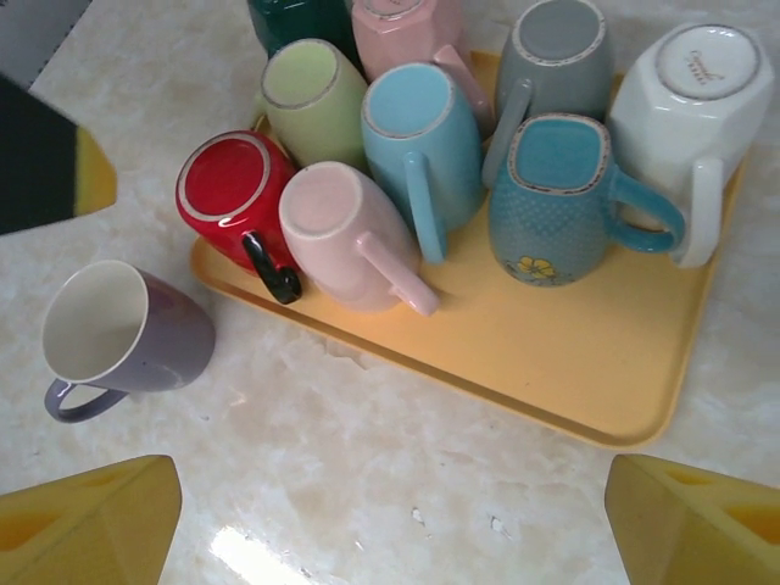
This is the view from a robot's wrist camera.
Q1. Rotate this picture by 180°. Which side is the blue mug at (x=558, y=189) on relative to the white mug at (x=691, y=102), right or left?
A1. right

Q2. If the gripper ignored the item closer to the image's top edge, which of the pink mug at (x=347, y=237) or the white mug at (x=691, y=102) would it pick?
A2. the pink mug

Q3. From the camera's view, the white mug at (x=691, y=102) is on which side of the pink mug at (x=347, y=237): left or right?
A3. right

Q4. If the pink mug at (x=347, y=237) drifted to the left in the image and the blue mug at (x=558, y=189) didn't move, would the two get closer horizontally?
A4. no

